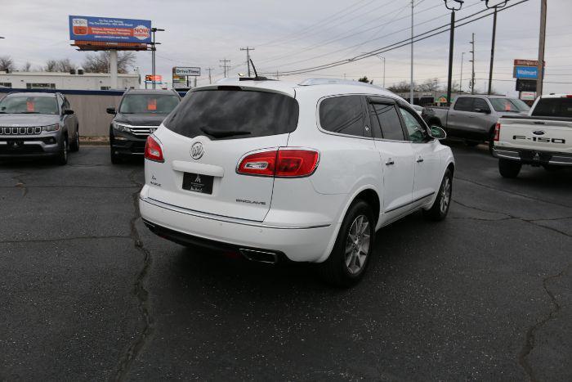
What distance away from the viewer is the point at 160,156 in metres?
4.20

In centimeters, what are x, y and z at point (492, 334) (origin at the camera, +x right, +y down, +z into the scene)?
(149, 104, 357)

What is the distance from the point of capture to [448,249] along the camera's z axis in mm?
5629

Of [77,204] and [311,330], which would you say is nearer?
[311,330]

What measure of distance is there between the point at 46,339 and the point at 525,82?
77.8m

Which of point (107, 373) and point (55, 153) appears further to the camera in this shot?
point (55, 153)

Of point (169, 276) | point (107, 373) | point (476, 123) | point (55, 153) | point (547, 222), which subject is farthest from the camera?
point (476, 123)

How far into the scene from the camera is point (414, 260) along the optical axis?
5176 millimetres

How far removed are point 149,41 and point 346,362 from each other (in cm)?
5984

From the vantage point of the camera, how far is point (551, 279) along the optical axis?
4758 mm

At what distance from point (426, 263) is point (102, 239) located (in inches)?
139

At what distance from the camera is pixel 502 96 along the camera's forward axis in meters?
17.8

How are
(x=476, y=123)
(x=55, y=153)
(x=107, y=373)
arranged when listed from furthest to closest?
1. (x=476, y=123)
2. (x=55, y=153)
3. (x=107, y=373)

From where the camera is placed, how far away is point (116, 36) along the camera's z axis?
57.4m

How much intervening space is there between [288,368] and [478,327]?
155 cm

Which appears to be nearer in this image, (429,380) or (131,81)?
(429,380)

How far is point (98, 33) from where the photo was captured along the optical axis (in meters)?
57.2

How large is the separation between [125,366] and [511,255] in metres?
4.28

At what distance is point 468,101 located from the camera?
58.5ft

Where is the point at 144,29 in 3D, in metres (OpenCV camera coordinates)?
(-16.42, -18.73, 57.38)

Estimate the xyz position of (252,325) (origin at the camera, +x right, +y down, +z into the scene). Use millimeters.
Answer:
(-246, 976, 3588)

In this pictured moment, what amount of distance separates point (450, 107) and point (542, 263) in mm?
14231

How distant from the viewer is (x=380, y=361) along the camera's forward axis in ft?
10.4
